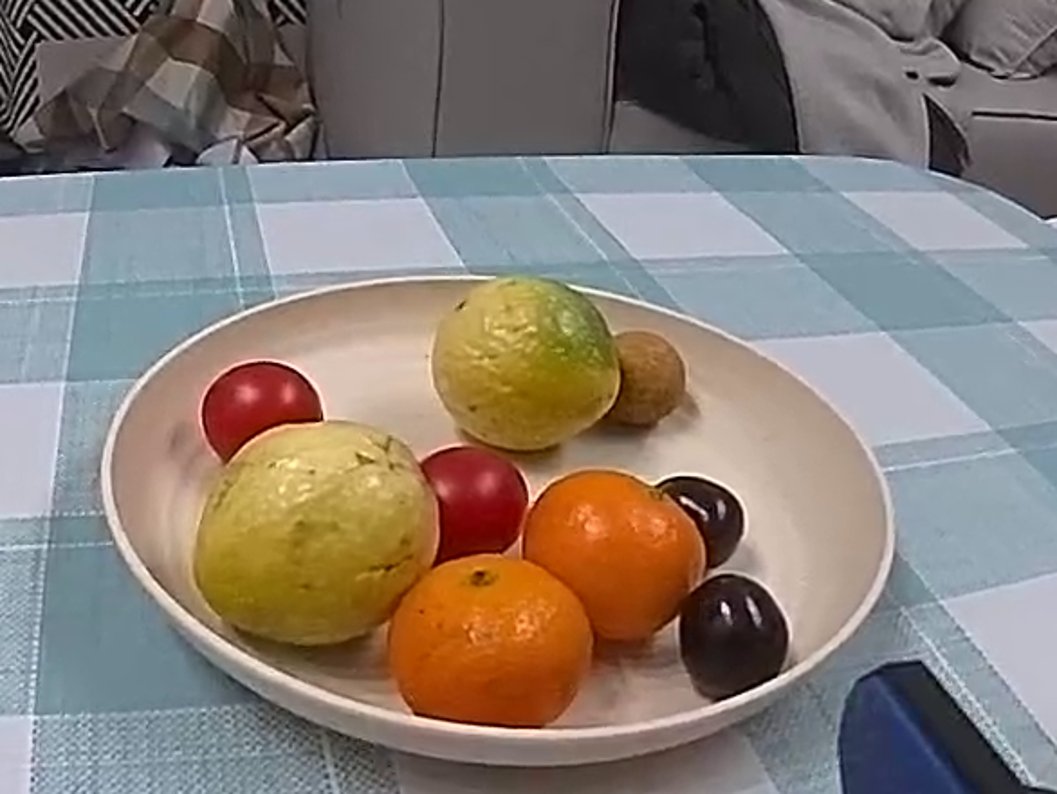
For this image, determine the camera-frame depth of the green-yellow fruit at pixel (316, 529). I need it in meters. The green-yellow fruit at pixel (316, 529) sits about 0.216 meters away.
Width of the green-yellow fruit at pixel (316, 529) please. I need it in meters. Close to 0.050 meters.
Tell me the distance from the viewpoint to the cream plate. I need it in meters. The depth is 0.310 meters.
